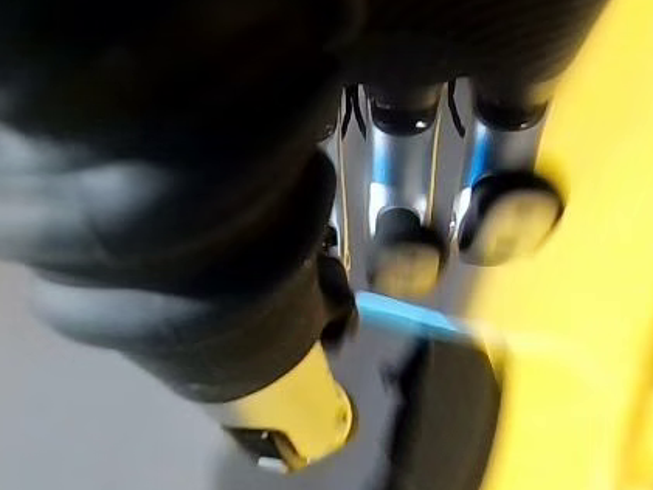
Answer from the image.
foreground pick, the surface at x=520, y=251 vs the surface at x=497, y=36 ... The surface at x=497, y=36.
the surface at x=96, y=180 depth (from camera) ... 2.3 inches.
d(the surface at x=520, y=251, the surface at x=518, y=183) ... 0.7 inches.
the surface at x=16, y=0 camera depth ... 1.7 inches.
farther target (the surface at x=310, y=275, the surface at x=518, y=183) ... The surface at x=518, y=183.
the surface at x=269, y=343 distance to camera ... 3.4 inches.
d(the surface at x=310, y=275, the surface at x=497, y=36) ... 1.8 inches.
